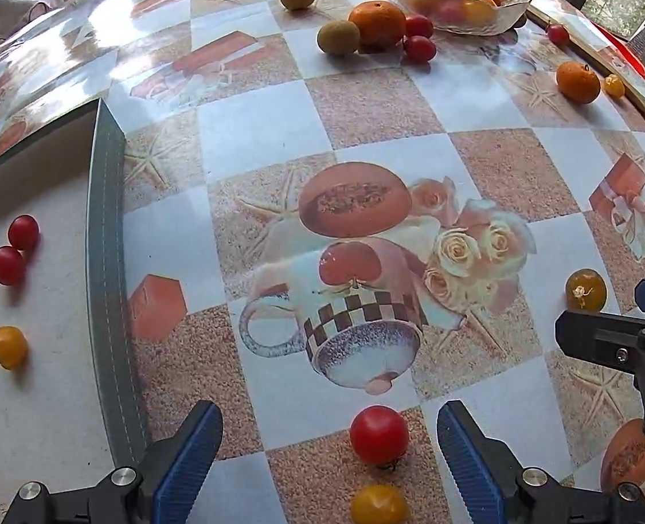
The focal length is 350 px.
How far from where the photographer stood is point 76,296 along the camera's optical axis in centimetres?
14.5

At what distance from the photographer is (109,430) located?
9.2 cm

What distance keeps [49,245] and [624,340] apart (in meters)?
0.266

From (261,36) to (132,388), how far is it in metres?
0.241

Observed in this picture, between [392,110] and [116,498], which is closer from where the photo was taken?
[116,498]

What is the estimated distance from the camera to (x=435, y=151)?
17.7 cm

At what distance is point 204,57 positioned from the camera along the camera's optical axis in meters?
0.213

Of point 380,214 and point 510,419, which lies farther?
point 380,214

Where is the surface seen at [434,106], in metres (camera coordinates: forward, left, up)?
(0.191, -0.065, 0.095)

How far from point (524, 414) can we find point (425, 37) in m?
0.230

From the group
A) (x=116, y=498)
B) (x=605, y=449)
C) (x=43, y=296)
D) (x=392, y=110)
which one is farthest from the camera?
(x=392, y=110)

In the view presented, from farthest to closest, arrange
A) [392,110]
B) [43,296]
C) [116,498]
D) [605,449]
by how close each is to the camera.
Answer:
[392,110] > [43,296] > [605,449] > [116,498]

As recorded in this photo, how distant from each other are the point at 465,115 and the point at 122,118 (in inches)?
8.47

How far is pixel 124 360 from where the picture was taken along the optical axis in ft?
0.405

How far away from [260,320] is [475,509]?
0.107 m

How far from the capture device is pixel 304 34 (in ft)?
0.720

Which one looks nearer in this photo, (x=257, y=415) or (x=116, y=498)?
(x=116, y=498)

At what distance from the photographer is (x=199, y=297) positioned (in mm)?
148

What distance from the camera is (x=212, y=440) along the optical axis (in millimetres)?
97

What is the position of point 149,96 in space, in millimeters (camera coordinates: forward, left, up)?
(200, 115, 116)

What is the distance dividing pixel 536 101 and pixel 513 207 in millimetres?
108

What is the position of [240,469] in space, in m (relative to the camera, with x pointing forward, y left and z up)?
(0.121, 0.034, -0.082)

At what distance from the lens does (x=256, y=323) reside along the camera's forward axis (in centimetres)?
14.3
